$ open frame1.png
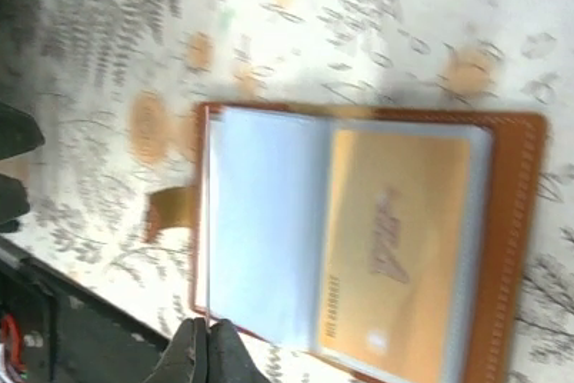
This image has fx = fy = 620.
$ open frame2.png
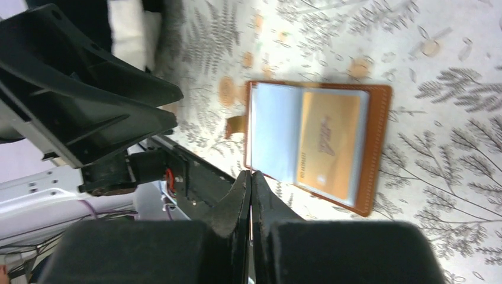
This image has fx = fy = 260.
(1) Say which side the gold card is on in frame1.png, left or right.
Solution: Right
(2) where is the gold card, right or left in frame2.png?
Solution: Right
